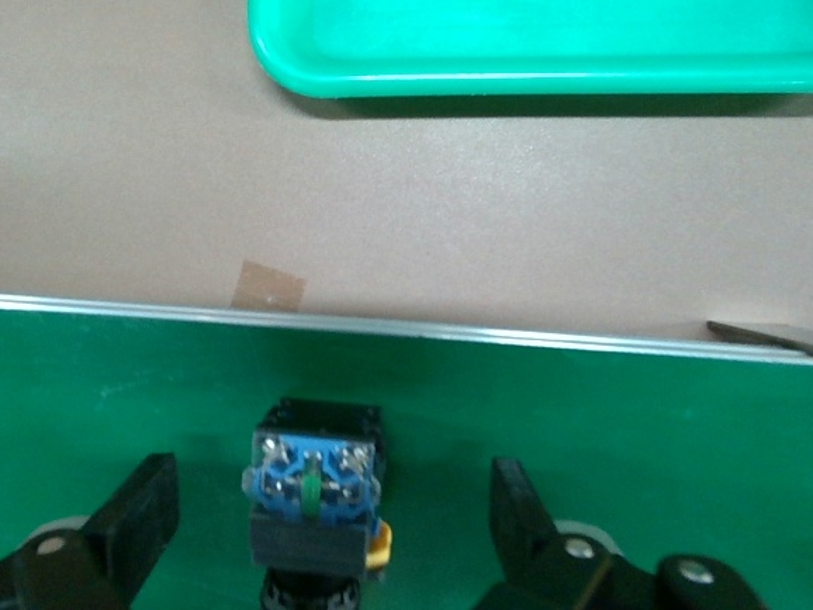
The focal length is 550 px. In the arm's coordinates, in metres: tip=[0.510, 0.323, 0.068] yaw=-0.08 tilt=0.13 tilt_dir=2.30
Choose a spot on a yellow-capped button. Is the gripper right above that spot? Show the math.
Yellow-capped button: pixel (312, 496)
Where the gripper would land: (339, 472)
Offset right in the image: about -0.002 m
Offset up in the image: about 0.005 m (measured in the arm's xy plane; from this camera angle, the point appears below the landing spot)
Image right, in the arm's axes = (cos(yaw), sin(yaw)) = (cos(-0.08), sin(-0.08)) = (0.997, -0.080)
Image up, in the arm's axes = (-sin(yaw), cos(yaw)) = (0.080, 0.997)
Move = offset right * image right + offset up * image up = -0.002 * (0.997, -0.080) + 0.005 * (0.080, 0.997) = (-0.002, 0.005) m
Target = tip + move = (0.510, 0.323) + (-0.002, 0.005) = (0.508, 0.328) m
Length of the move = sqrt((-0.002)^2 + 0.005^2) = 0.005 m
Lined up (within 0.02 m)? 0.005 < 0.02, so yes
